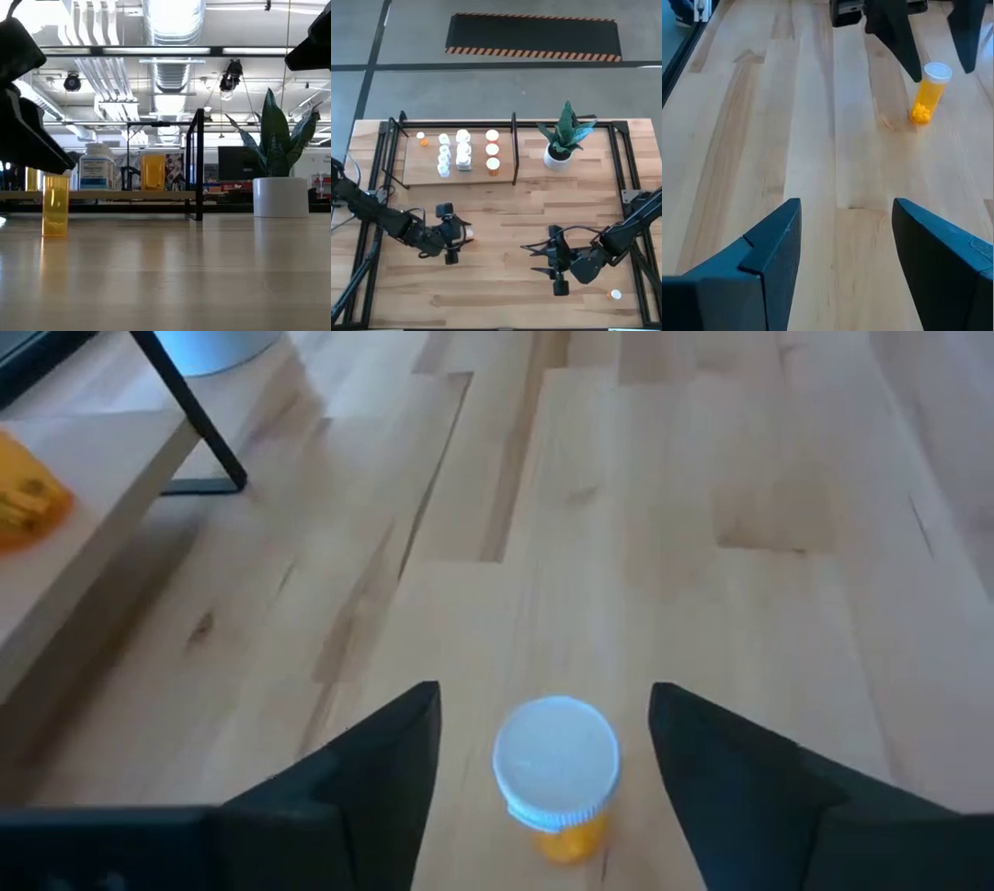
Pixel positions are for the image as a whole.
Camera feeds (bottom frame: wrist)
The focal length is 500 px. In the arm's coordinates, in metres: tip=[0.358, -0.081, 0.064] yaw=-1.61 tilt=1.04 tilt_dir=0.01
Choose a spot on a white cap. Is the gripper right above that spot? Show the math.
White cap: pixel (553, 783)
Spot straight below the gripper: (547, 709)
Gap right in the picture ≈ 0.000 m
Gap up in the picture ≈ -0.016 m
Picture right, in the arm's axes = (cos(yaw), sin(yaw)) = (cos(-1.61), sin(-1.61)) = (-0.039, -0.999)
Picture up, in the arm's axes = (-sin(yaw), cos(yaw)) = (0.999, -0.039)
Move = gap right * picture right + gap up * picture up = 0.000 * (-0.039, -0.999) + (-0.016) * (0.999, -0.039) = (-0.016, 0.001) m
Target = tip + move = (0.358, -0.081) + (-0.016, 0.001) = (0.342, -0.080) m
Distance to move = sqrt((-0.016)^2 + 0.001^2) = 0.016 m
Lined up (within 0.02 m)? 0.016 < 0.02, so yes
